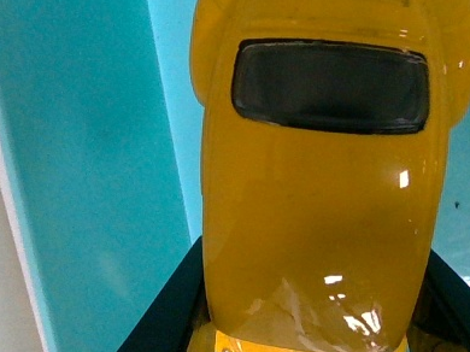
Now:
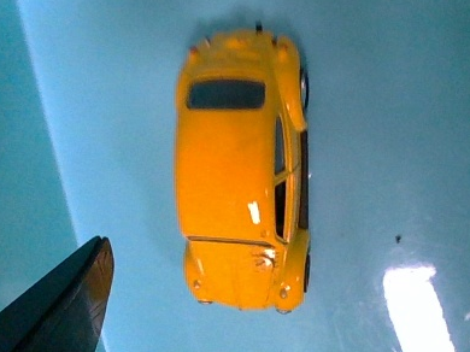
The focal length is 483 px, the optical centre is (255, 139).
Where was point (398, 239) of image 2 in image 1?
[456, 205]
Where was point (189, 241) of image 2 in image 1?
moved
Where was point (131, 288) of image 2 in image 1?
hidden
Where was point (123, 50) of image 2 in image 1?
hidden
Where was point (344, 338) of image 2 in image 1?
hidden
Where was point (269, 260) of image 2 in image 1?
moved
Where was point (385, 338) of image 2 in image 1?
hidden
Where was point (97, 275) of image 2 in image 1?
on the gripper
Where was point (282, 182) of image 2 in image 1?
moved
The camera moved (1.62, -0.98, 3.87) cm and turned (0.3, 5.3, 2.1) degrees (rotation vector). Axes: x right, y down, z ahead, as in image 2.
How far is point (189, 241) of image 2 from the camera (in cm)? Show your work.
Match in image 1: it moved, so can't triangulate
Depth by eye ~ 15.9 cm
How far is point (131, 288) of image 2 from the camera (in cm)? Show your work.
Match in image 1: hidden, so can't triangulate
Depth by eye ~ 22.3 cm
